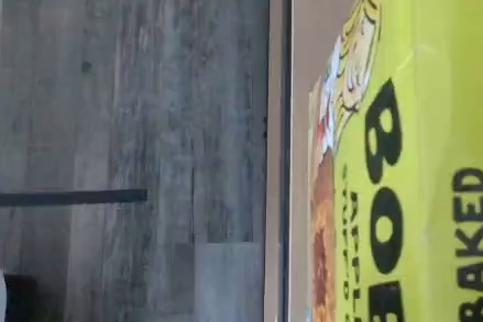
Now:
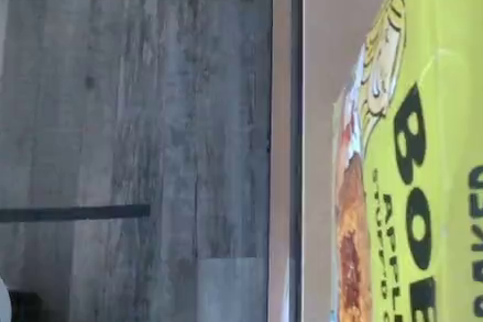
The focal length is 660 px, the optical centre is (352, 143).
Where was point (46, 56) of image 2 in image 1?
[42, 40]
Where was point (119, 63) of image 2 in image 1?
[115, 47]
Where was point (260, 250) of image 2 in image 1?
[257, 234]
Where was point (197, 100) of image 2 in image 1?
[194, 85]
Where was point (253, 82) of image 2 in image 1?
[250, 68]
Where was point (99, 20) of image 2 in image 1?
[95, 4]
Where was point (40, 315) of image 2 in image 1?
[37, 300]
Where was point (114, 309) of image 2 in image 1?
[111, 293]
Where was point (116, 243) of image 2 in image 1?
[112, 227]
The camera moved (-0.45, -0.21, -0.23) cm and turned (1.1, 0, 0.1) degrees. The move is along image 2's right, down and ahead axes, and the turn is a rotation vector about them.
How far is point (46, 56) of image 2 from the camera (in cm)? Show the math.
Match in image 1: (42, 40)
Lens distortion: small
With the camera's turn undone = (42, 40) rotated by (-1.1, 0, -0.1) degrees = (43, 53)
Shift in x = 43 − 46 = -3 px, too small to triangulate
Estimated depth ≈ 101.4 cm
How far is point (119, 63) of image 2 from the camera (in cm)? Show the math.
Match in image 1: (115, 47)
Lens distortion: small
With the camera's turn undone = (115, 47) rotated by (-1.1, 0, -0.1) degrees = (115, 60)
Shift in x = 115 − 119 = -4 px, too small to triangulate
Estimated depth ≈ 102.7 cm
